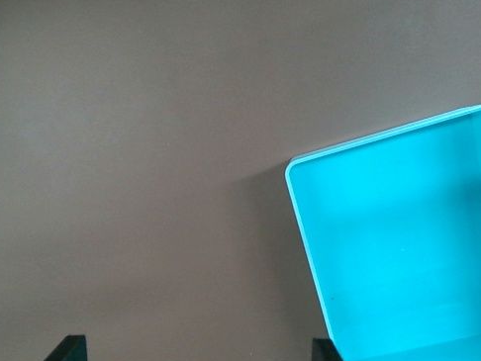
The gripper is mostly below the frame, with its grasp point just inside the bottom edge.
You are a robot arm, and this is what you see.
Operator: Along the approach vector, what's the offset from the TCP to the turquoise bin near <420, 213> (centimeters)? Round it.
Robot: 32 cm
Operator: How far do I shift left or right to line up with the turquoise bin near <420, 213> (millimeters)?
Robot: Right 255 mm
